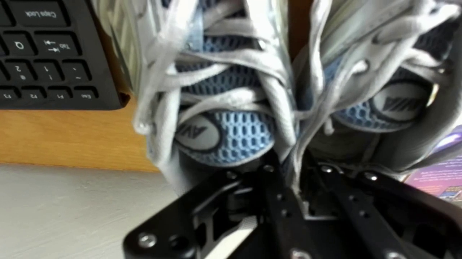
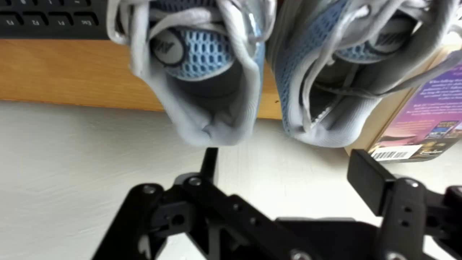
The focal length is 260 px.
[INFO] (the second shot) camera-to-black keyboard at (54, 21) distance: 19.5 cm
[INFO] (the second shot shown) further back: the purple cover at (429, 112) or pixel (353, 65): the purple cover at (429, 112)
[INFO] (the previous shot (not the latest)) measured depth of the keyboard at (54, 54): 17.1 cm
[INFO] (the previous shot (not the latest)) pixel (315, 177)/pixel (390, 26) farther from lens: pixel (315, 177)
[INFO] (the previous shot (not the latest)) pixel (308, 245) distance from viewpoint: 7.2 cm
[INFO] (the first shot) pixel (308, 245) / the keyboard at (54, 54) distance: 18.6 cm
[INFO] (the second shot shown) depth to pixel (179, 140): 33.8 cm
